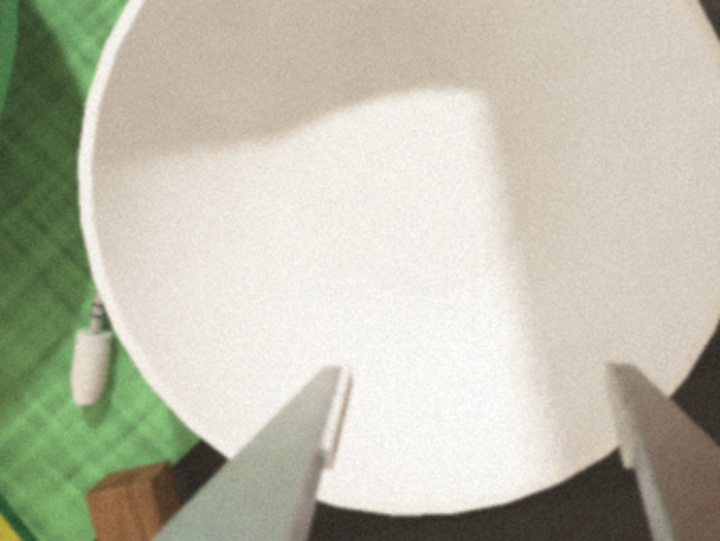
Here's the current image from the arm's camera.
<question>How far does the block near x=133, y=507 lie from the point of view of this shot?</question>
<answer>around 10.8 inches</answer>
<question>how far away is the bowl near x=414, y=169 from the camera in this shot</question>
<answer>around 10.8 inches</answer>
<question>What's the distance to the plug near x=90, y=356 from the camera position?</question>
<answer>around 11.1 inches</answer>
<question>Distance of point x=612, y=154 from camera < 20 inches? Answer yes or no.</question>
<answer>yes</answer>
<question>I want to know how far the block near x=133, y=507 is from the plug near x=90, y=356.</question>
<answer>around 1.9 inches</answer>
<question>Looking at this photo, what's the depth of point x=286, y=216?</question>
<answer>around 10.9 inches</answer>
